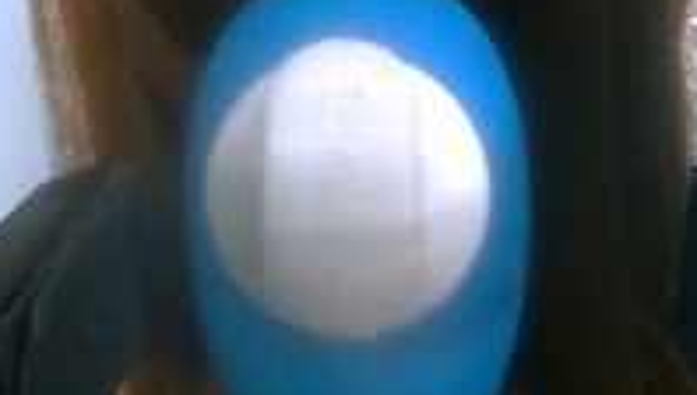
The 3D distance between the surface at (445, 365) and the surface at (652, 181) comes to 2 inches.
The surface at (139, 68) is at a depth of 6 inches.
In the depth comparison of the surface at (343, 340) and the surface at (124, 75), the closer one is the surface at (343, 340).
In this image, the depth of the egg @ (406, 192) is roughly 4 inches.
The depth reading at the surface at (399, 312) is 5 inches.
